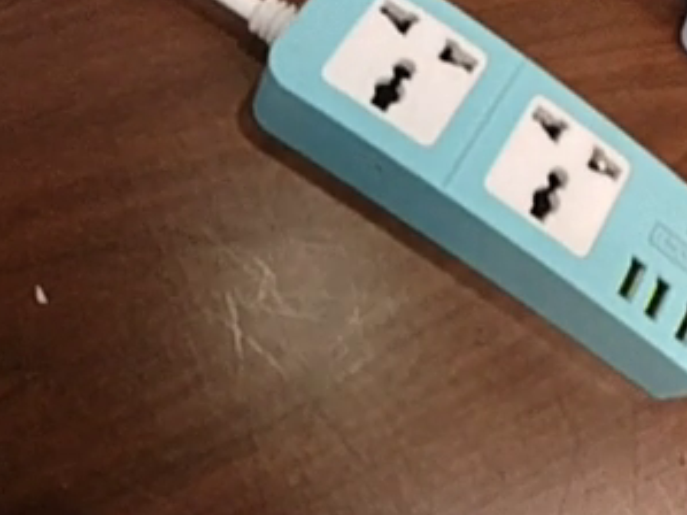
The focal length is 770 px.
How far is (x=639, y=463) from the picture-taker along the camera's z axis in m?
0.220

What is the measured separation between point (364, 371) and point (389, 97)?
0.073 meters

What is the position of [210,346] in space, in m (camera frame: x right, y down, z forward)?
(-0.035, 0.023, 0.202)

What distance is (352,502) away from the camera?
0.658 ft

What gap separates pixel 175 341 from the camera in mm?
200

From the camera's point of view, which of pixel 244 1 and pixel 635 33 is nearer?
pixel 244 1

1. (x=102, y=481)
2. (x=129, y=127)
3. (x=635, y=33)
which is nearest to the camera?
(x=102, y=481)

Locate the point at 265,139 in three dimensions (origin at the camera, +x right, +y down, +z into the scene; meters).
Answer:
(-0.022, -0.033, 0.217)

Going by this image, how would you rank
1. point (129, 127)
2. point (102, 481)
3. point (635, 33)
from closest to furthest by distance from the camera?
point (102, 481)
point (129, 127)
point (635, 33)

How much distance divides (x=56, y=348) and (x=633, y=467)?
0.172 meters

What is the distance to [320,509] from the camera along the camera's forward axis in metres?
0.198

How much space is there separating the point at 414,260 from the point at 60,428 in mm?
107

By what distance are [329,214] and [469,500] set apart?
0.089 m

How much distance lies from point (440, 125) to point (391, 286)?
1.88 inches

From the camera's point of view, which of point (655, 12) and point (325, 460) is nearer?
point (325, 460)

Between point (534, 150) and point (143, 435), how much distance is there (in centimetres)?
12.6

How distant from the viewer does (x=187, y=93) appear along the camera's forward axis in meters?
0.215

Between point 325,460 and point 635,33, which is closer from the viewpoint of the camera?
point 325,460

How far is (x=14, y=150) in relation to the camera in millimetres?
202

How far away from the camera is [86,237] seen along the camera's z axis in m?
0.201

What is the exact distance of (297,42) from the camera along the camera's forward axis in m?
0.191

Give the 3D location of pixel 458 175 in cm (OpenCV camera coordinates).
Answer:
(2.8, -2.1, 19.3)

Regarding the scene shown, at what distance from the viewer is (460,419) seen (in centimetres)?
21.1
